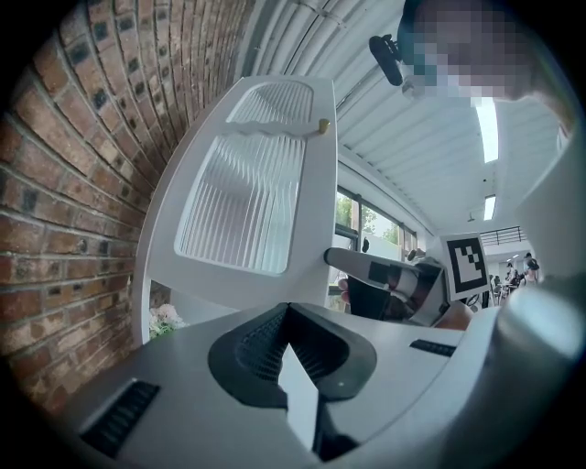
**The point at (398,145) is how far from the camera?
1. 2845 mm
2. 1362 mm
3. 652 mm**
2

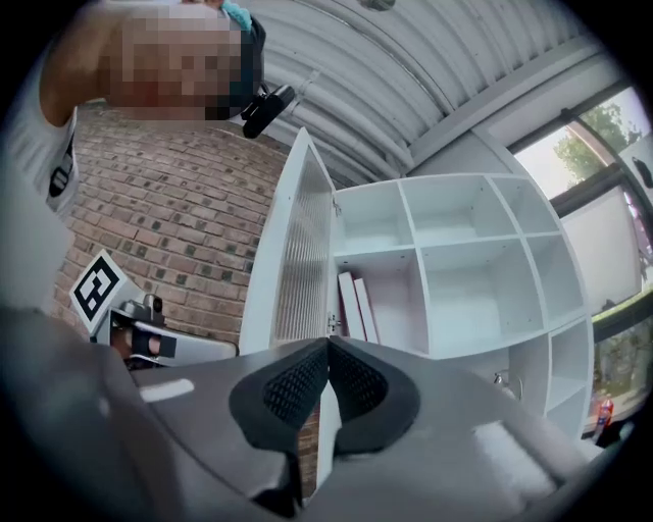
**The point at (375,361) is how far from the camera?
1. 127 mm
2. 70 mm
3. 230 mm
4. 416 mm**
2

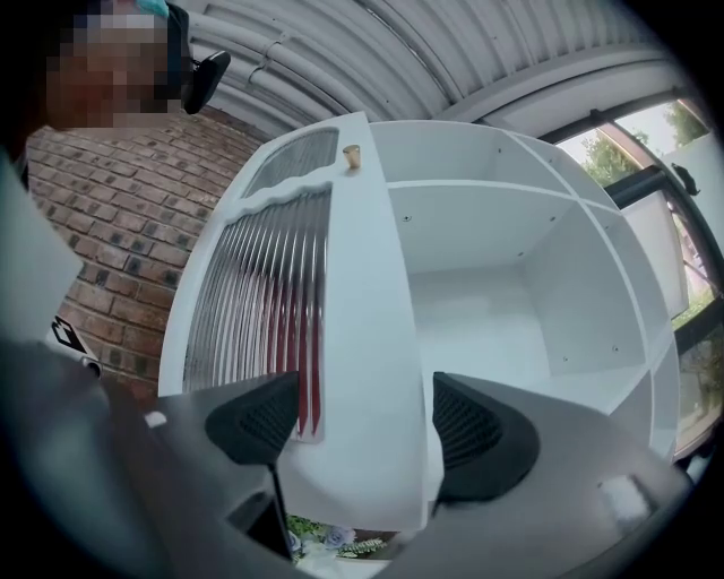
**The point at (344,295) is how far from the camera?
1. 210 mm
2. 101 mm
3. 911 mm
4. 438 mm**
2

